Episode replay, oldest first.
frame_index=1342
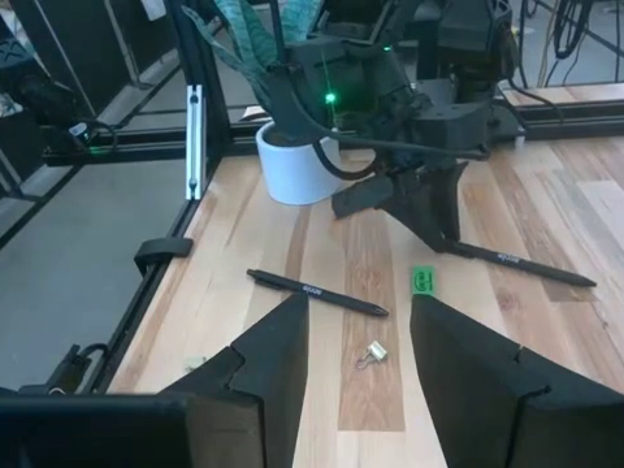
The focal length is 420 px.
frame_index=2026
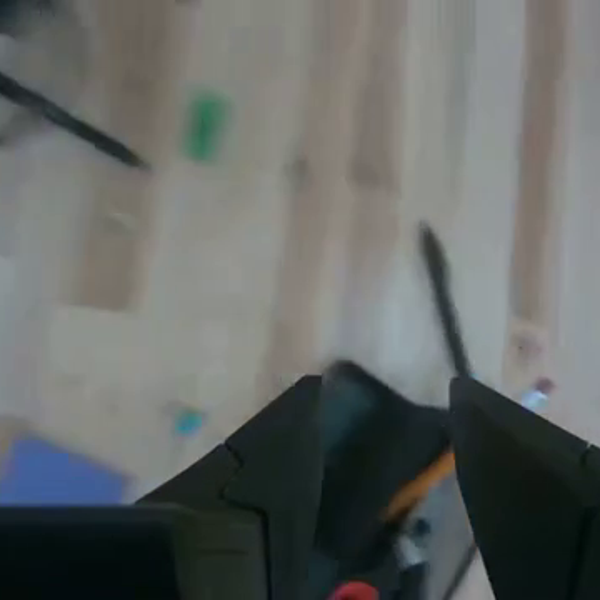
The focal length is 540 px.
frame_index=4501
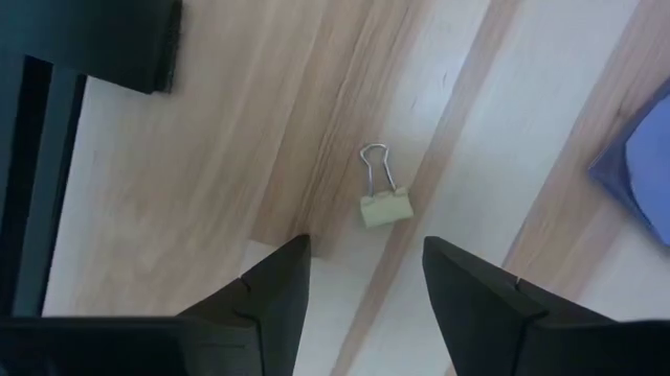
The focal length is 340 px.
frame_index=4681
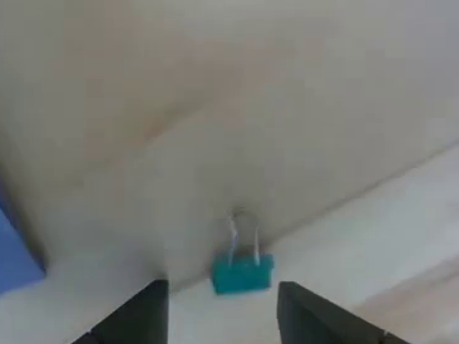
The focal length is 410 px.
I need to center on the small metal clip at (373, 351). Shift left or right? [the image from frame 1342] right
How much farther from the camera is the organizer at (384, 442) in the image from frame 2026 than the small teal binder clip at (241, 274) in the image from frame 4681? 10.5 inches
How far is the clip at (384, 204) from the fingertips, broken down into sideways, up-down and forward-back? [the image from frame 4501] right 0.2 inches; up 0.6 inches; forward 0.1 inches
